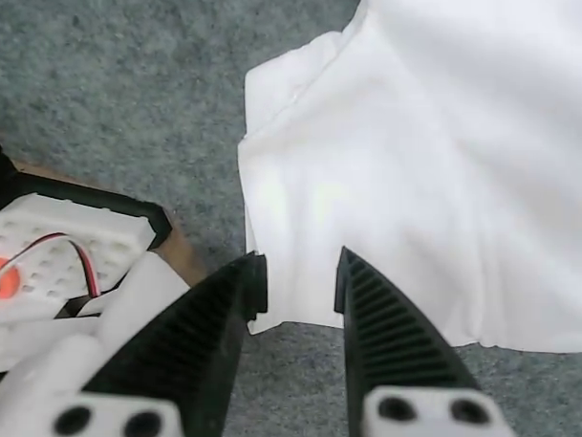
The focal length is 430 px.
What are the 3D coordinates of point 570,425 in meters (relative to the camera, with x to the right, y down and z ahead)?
(0.145, 0.107, 0.227)

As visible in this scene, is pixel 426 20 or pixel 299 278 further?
pixel 299 278

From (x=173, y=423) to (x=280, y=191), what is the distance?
0.102 meters

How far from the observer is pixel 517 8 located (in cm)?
13.2

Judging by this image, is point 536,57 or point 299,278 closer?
point 536,57

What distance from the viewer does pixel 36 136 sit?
16.4 cm

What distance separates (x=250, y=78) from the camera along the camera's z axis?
0.148m

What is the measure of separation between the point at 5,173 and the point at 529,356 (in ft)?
0.789

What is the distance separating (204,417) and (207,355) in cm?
1.3

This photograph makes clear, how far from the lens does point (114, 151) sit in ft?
0.543

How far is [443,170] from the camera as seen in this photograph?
6.28 inches

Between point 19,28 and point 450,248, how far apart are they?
173mm

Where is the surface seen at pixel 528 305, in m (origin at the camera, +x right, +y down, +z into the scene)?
(0.093, 0.034, 0.171)

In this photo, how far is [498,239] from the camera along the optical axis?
0.167 metres

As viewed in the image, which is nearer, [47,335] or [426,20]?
[426,20]

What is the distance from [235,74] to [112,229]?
0.249 feet

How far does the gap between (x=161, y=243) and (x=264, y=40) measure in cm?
9.3

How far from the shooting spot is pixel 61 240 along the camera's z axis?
0.169m

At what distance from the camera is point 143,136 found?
162mm

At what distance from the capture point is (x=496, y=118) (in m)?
0.149

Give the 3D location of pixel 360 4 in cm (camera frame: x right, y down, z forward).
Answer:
(2.2, -6.7, 13.5)
